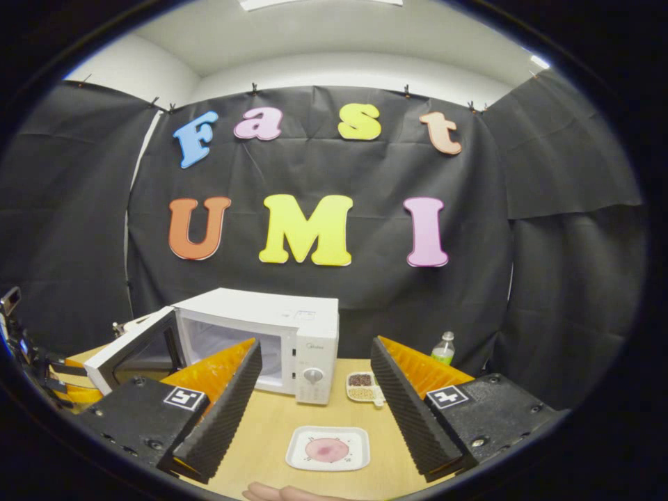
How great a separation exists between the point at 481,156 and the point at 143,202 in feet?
5.21

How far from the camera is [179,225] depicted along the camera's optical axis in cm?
74.6

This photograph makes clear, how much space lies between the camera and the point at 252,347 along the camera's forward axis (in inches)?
5.05

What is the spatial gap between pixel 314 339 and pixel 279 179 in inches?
27.82

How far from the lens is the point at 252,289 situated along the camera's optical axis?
0.83m

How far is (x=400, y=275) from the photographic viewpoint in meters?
0.83

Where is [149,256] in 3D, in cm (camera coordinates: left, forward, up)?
(76.9, 70.6, -2.4)

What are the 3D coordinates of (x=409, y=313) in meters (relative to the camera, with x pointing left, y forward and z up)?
(-0.304, 0.819, -0.278)

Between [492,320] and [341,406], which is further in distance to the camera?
[492,320]

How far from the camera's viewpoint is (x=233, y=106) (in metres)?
0.78

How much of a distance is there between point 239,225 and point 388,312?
0.70 m

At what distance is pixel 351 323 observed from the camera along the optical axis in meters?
0.82

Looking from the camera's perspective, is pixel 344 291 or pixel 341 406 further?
pixel 344 291

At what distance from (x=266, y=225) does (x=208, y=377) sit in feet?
2.63

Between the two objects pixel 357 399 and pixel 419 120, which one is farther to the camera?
pixel 419 120

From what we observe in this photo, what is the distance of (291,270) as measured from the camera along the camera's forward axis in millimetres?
841

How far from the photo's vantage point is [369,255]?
2.752 ft
